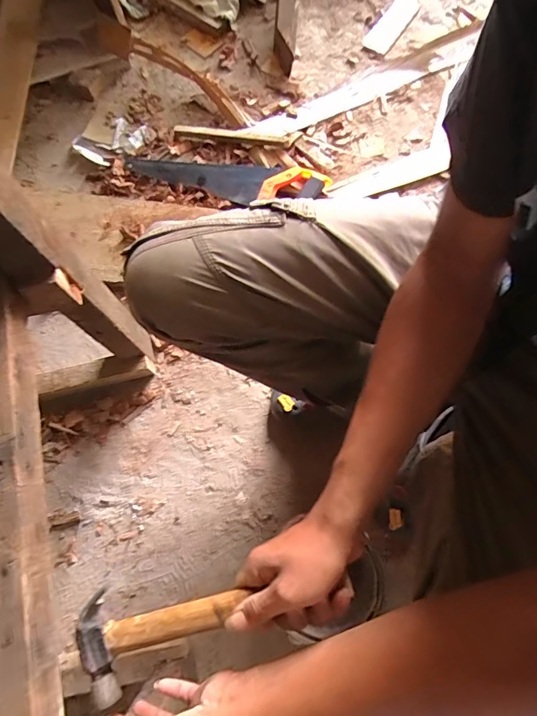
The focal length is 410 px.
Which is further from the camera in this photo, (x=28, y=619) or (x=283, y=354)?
(x=283, y=354)

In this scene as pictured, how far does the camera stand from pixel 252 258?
0.41 meters

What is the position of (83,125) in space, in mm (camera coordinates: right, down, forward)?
(-426, -536, 950)

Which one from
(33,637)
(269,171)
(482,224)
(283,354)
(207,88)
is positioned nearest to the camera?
(482,224)

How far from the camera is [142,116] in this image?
3.130ft

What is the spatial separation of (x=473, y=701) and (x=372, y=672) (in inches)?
2.49

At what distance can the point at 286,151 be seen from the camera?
904 millimetres

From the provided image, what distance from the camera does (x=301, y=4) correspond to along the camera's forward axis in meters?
0.99

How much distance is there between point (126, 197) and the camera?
863 mm

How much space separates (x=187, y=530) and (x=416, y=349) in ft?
1.75

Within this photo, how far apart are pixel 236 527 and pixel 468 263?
1.833ft

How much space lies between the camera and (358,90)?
96.9cm

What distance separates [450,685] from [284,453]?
48.0 cm

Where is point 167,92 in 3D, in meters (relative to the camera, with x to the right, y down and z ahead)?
(-0.241, -0.630, 0.980)

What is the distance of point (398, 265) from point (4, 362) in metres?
0.41

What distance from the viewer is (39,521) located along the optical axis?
1.249 feet

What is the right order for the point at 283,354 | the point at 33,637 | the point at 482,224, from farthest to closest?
1. the point at 283,354
2. the point at 33,637
3. the point at 482,224

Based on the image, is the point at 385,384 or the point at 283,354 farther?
the point at 283,354

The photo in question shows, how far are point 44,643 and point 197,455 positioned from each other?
0.40m

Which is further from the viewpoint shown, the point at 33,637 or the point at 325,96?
the point at 325,96

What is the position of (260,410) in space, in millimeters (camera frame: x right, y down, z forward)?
(-15, 96, 757)

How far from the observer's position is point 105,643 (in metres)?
0.36

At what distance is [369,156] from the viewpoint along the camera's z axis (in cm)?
91.7
